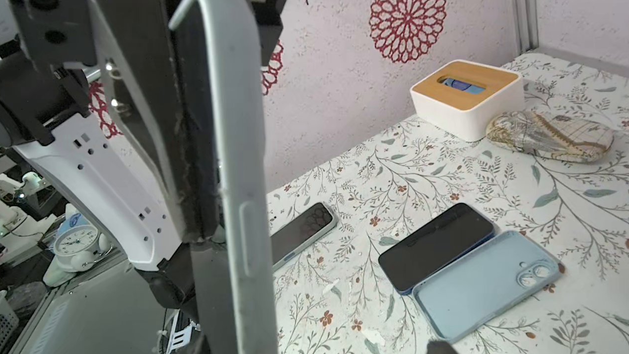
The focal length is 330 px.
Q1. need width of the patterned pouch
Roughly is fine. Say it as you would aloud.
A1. Sixty-one millimetres

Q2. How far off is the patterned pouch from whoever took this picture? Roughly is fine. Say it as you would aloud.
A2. Four hundred sixty-three millimetres

